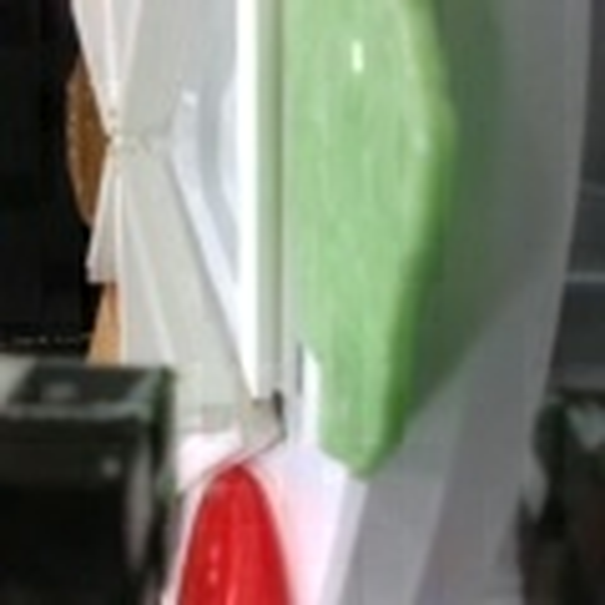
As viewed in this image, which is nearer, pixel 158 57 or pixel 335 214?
pixel 335 214

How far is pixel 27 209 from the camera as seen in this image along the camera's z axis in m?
0.603

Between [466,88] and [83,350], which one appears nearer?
[466,88]

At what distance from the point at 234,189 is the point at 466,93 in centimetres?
9.7

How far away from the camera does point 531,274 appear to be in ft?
0.249

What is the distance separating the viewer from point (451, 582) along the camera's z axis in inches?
3.67

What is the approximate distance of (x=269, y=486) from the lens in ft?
0.493

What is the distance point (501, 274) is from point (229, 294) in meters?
0.079

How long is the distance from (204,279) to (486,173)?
8.8 cm

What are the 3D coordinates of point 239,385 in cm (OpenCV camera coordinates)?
(-1.5, 1.0, 13.2)

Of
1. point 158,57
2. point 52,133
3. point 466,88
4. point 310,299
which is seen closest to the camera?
point 466,88

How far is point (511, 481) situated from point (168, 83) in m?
0.119

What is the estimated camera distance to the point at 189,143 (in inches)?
6.80

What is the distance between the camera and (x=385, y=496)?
86 millimetres

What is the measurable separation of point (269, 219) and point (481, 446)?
0.182ft

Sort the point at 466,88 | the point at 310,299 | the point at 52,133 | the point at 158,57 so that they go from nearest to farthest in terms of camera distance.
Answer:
the point at 466,88
the point at 310,299
the point at 158,57
the point at 52,133

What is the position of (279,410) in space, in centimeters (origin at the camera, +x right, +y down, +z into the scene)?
(-0.9, 1.6, 14.1)

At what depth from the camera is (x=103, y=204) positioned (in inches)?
8.56

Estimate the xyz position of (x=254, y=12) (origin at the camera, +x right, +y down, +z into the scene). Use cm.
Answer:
(-1.1, -4.7, 11.4)

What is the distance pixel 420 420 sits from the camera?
8.1 centimetres

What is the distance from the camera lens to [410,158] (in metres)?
0.052

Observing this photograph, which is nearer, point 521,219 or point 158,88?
point 521,219

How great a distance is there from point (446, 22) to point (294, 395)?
7.6 centimetres
